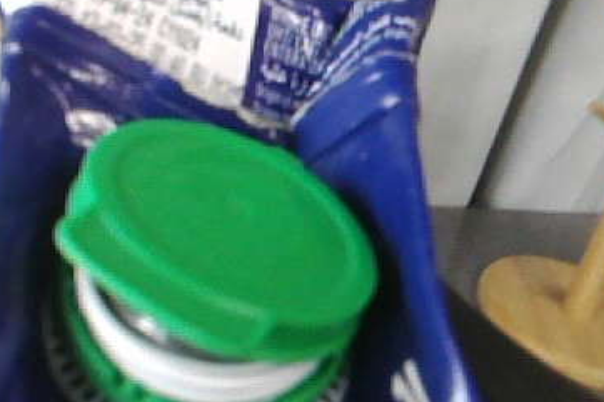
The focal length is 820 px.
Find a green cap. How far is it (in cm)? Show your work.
Location: (202, 226)
Endpoints: (81, 172), (363, 306)
Apparent size = √((363 - 81)² + (306 - 172)²) = 312 px
True size ≈ 2.8 cm
Depth = focal length × true size / apparent size = 820 × 2.8 / 312 = 7.4 cm
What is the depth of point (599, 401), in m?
0.075
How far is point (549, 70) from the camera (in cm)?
67.5
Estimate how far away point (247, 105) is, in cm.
10.6
